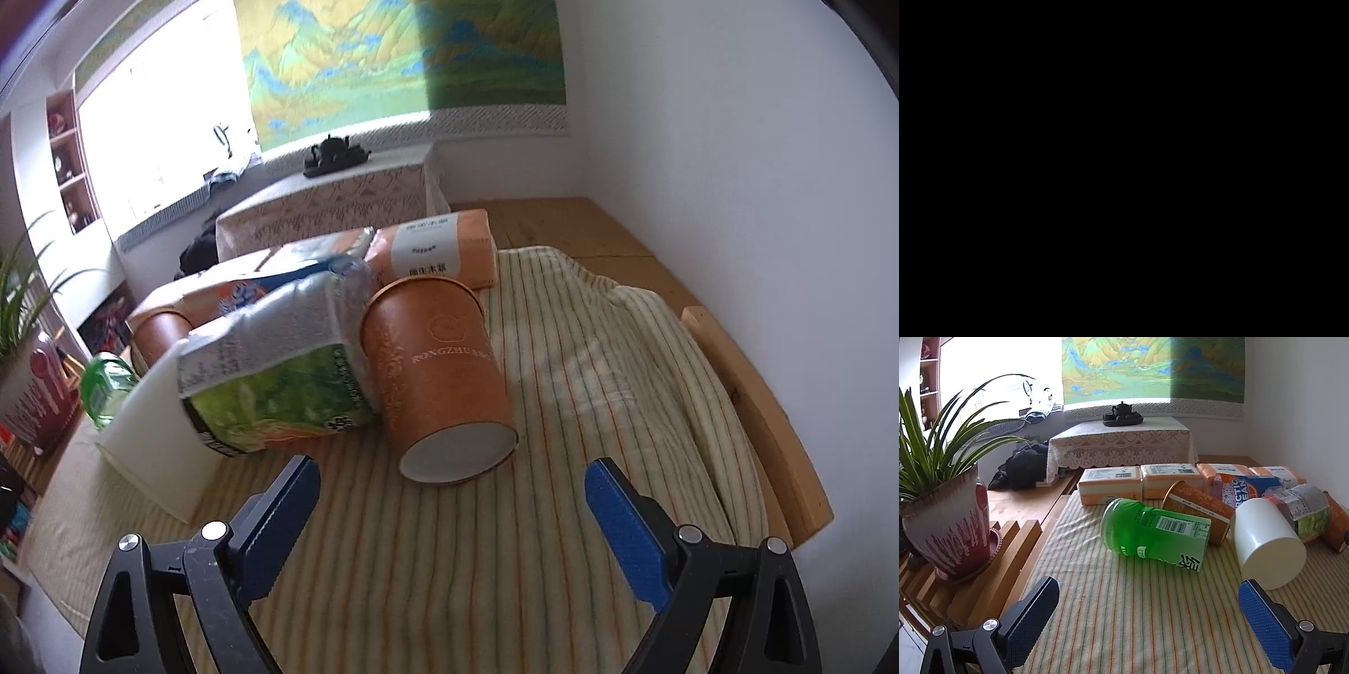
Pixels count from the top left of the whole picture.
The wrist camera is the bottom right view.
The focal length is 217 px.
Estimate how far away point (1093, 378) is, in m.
1.40
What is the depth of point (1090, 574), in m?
0.24
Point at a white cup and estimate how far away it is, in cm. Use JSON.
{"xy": [1268, 542], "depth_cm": 17.6}
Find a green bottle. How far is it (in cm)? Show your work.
Position in the image: (1155, 531)
Edges: (1100, 520), (1206, 547)
Apparent size = √((1206 − 1100)² + (547 − 520)²) = 109 px
Actual size ≈ 11.7 cm
Depth = focal length × actual size / apparent size = 217 × 11.7 / 109 = 23.3 cm
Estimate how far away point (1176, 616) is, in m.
0.19
